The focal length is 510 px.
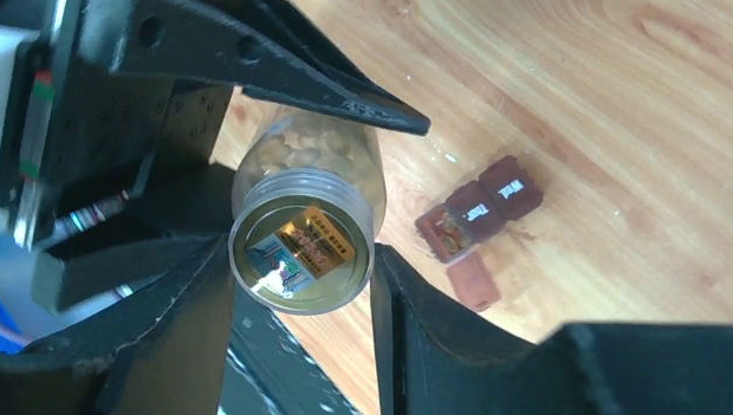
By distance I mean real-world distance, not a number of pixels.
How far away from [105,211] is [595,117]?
0.307 metres

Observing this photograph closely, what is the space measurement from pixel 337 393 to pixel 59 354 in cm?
40.8

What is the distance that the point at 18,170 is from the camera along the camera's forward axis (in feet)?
0.423

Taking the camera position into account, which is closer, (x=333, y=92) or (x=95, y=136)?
(x=95, y=136)

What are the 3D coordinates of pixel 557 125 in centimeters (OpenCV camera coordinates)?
(13.0, -5.6, 35.6)

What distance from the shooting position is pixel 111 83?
0.430 feet

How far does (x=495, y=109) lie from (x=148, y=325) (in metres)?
0.329

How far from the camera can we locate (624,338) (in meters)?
0.036

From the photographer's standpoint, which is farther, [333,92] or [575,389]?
[333,92]

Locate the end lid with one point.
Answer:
[474, 283]

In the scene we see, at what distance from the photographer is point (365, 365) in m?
0.433

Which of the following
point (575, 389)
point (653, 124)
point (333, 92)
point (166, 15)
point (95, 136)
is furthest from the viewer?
point (653, 124)

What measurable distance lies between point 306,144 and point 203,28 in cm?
4.5

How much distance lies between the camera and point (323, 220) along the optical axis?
133 millimetres

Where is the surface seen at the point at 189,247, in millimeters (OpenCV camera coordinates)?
(-61, 14, 171)

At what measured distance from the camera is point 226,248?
0.441 ft

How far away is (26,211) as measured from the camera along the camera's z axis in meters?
0.134

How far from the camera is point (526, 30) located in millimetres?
357
